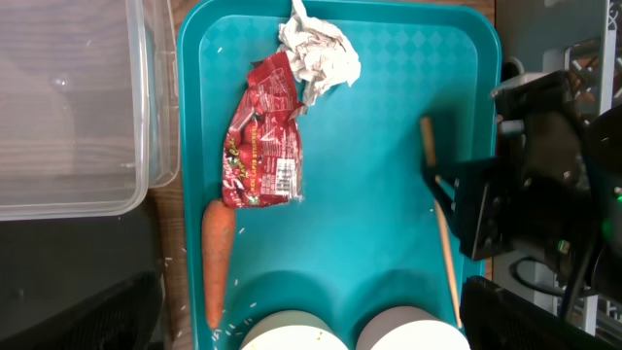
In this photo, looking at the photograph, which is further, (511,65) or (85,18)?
(511,65)

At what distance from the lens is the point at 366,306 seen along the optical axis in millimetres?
340

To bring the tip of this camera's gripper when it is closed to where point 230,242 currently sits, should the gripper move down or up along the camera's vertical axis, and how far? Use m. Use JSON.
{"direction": "down", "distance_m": 0.027}

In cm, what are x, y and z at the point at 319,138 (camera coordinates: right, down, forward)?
(0.7, -3.7, 30.7)

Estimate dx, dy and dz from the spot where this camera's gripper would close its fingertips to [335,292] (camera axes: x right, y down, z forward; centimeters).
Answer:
(2.6, 8.8, 23.7)

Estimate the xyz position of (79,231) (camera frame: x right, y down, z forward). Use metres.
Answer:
(-0.208, 0.050, 0.279)

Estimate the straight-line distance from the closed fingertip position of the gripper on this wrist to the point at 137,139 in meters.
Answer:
0.147

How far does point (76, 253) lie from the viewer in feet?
0.926

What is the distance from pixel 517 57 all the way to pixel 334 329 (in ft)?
1.080

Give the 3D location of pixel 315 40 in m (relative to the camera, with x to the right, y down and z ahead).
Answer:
(0.002, -0.111, 0.257)

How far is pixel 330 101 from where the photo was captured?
30.4cm

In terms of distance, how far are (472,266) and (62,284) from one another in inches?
16.17

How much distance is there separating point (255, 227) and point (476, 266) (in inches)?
9.56

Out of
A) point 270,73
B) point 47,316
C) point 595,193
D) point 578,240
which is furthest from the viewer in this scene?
point 47,316

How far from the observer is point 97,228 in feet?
0.916

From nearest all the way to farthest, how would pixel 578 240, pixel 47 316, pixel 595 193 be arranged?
pixel 595 193, pixel 578 240, pixel 47 316

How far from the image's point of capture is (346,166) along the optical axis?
1.033ft

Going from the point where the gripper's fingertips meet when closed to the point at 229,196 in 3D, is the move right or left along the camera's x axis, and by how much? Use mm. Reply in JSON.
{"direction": "left", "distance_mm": 70}

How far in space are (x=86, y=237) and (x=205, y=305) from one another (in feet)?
0.407

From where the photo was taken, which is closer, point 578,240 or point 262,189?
point 578,240

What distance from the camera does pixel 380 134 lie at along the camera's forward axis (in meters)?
0.315

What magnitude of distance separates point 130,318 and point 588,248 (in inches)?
8.74

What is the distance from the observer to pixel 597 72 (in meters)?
0.235

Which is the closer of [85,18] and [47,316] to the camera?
[85,18]

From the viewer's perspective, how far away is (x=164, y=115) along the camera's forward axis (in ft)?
0.916

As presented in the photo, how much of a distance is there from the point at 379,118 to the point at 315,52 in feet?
0.326

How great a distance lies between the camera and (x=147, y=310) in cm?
8.9
